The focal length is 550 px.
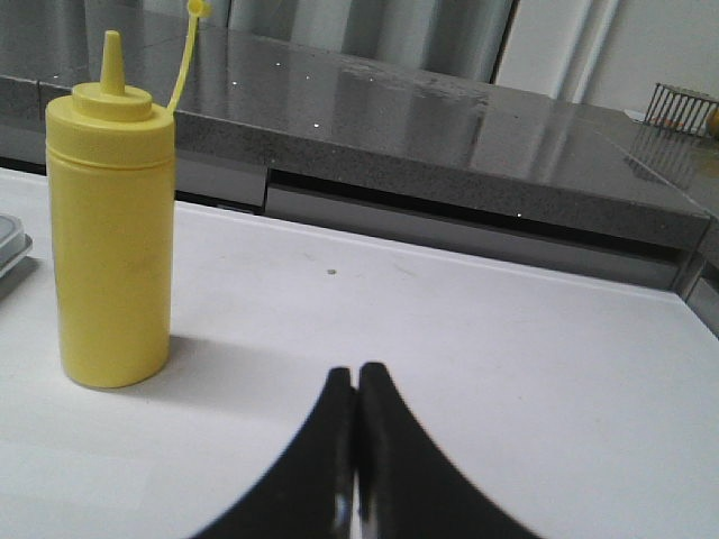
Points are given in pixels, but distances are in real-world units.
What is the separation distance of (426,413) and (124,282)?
20.7cm

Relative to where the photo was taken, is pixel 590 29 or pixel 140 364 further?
pixel 590 29

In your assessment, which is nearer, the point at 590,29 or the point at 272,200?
the point at 272,200

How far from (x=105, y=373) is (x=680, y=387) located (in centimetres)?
43.2

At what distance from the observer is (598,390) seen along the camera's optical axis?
1.410 feet

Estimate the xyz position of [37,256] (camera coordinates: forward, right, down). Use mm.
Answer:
(446, -255, 0)

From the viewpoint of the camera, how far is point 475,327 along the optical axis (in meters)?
0.476

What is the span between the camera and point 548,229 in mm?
604

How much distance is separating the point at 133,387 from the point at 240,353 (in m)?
0.075

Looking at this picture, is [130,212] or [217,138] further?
[217,138]

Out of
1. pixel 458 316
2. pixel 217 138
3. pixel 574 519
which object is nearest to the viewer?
pixel 574 519

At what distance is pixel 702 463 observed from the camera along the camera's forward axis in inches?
14.90

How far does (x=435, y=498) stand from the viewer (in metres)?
0.069

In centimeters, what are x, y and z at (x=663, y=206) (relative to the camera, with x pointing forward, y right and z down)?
(57.1, 31.4, -5.2)

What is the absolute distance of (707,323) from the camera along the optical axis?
56.3 cm

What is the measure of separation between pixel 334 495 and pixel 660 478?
0.367 meters

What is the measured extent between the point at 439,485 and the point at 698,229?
605 millimetres

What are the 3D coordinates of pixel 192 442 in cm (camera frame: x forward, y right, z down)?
(31.3, -9.2, 10.5)

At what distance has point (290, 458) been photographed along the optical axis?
7.9 cm

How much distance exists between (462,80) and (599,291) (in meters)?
0.629

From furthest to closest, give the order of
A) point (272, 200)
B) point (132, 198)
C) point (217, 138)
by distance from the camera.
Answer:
point (272, 200), point (217, 138), point (132, 198)

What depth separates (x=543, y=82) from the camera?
1114 millimetres

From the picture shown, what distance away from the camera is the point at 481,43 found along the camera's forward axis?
3.629ft
